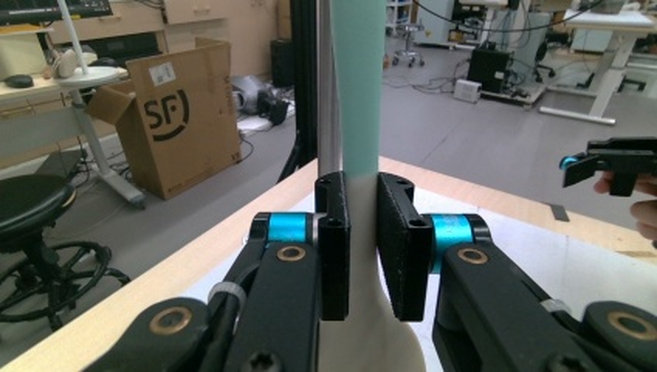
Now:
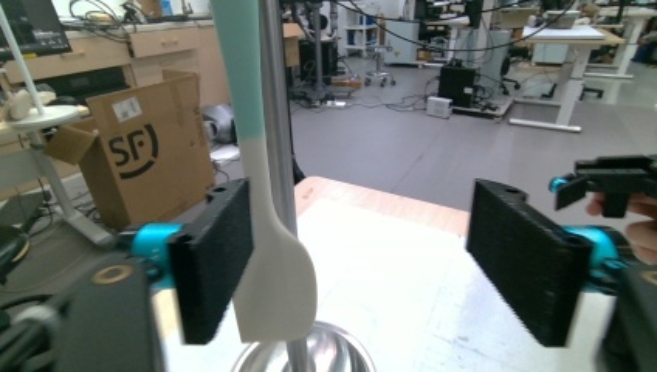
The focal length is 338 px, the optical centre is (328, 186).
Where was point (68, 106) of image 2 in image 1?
[110, 67]
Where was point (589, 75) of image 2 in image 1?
[632, 65]
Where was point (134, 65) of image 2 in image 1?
[166, 32]
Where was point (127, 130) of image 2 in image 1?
[162, 95]
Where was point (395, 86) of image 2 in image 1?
[424, 66]
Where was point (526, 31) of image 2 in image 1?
[567, 14]
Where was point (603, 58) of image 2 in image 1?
[650, 48]
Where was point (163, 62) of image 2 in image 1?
[195, 30]
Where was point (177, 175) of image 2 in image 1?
[205, 142]
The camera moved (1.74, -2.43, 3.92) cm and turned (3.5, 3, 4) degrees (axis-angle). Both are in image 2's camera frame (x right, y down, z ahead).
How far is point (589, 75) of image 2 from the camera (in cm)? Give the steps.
In image 1: (632, 65)
Lens distortion: small
Corrected for the turn = (632, 65) rotated by (-3.5, -3, -4) degrees = (588, 74)
Shift in x = 588 - 589 = -1 px, too small to triangulate
Depth ~ 382.0 cm
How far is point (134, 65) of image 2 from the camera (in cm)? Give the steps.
In image 1: (166, 32)
Lens distortion: small
Corrected for the turn = (166, 32) rotated by (-3.5, -3, -4) degrees = (138, 65)
Shift in x = 138 - 134 = 4 px, too small to triangulate
Depth ~ 238.7 cm
